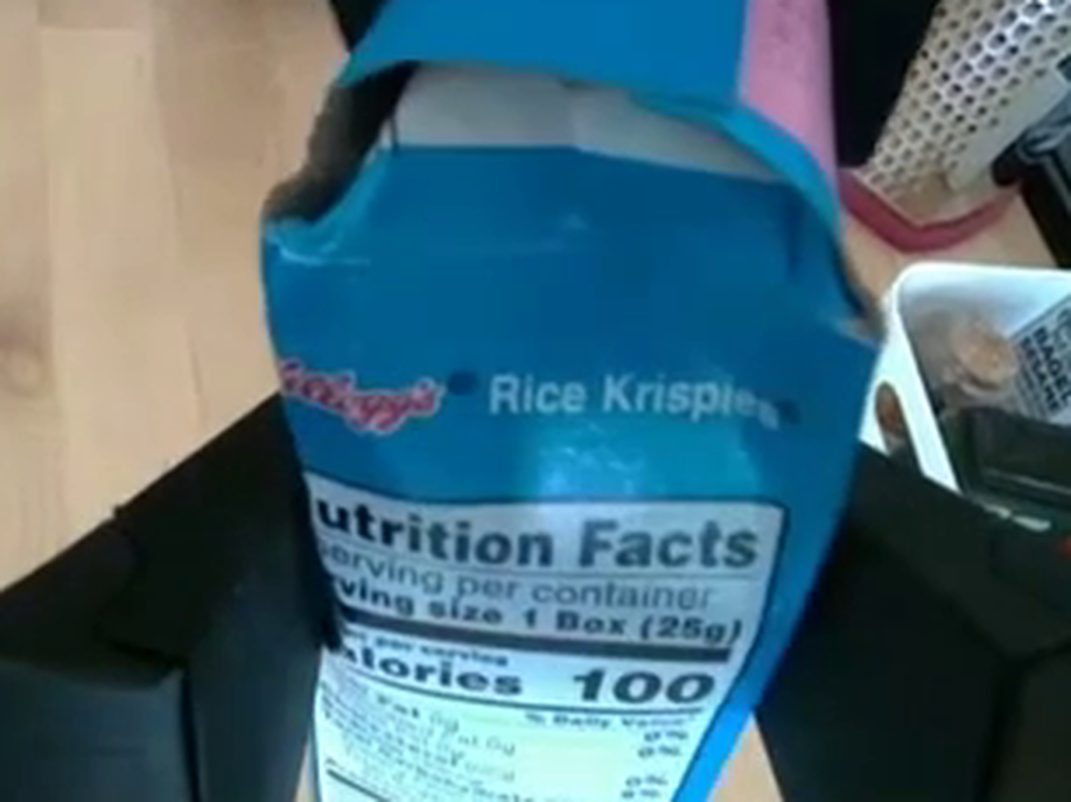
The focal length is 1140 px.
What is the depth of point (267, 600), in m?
0.075
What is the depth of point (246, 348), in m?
0.420
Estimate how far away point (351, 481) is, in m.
0.076
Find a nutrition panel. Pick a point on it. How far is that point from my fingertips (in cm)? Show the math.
Where the fingertips would meet: pixel (531, 426), depth ≈ 10.9 cm
Nutrition panel: pixel (512, 576), depth ≈ 7.7 cm
Forward = object depth - fingertip depth = 7.7 - 10.9 = -3.2 cm
Right of the fingertips ≈ -0.4 cm
Down from the fingertips ≈ 0.5 cm
Distance = √(forward² + right² + down²) = √((-3.2)² + (-0.4)² + 0.5²) = 3.3 cm
